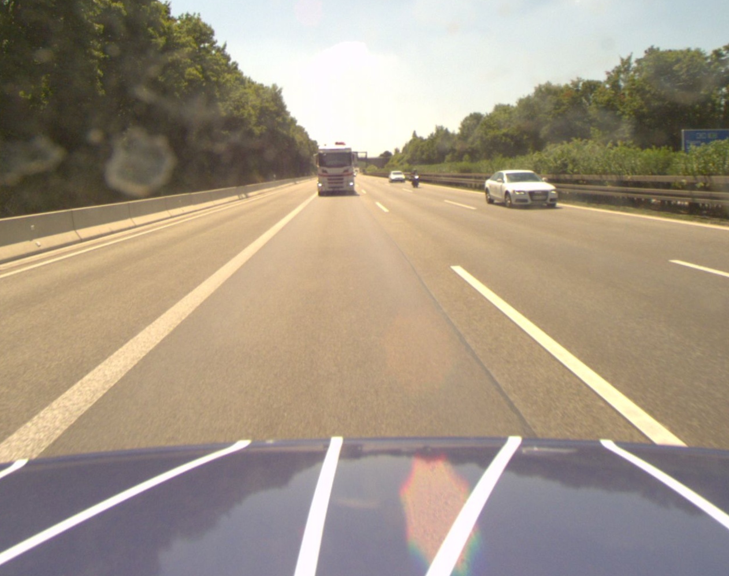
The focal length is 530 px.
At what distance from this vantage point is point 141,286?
8201 mm

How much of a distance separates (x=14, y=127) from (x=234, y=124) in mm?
27714

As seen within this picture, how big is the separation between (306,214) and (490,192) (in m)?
8.14

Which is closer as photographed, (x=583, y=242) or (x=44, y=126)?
(x=583, y=242)

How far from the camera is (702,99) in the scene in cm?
5015

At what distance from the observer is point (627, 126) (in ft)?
178

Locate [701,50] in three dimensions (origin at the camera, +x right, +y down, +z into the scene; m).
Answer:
(34.67, -24.47, 52.27)

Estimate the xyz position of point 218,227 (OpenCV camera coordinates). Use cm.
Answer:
(-475, -197, 1666)

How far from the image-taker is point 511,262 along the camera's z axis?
375 inches

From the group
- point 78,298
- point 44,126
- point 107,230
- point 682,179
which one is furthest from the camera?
point 44,126

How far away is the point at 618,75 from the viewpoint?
2385 inches

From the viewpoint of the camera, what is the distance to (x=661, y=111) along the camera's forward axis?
5232 cm

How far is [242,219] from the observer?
1929 cm

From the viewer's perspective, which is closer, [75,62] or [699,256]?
[699,256]

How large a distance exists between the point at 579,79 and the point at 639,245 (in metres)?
73.5

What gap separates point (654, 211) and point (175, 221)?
1647cm

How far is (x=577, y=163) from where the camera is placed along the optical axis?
2143 centimetres

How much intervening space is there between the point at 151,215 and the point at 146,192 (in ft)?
31.0

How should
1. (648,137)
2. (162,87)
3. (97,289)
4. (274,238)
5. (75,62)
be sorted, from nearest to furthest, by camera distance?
1. (97,289)
2. (274,238)
3. (75,62)
4. (162,87)
5. (648,137)

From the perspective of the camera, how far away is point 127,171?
26.0m

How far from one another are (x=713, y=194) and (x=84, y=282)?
1541 centimetres

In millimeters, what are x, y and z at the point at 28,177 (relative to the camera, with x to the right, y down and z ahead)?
(-11757, -3800, 17304)

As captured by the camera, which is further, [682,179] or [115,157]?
[115,157]
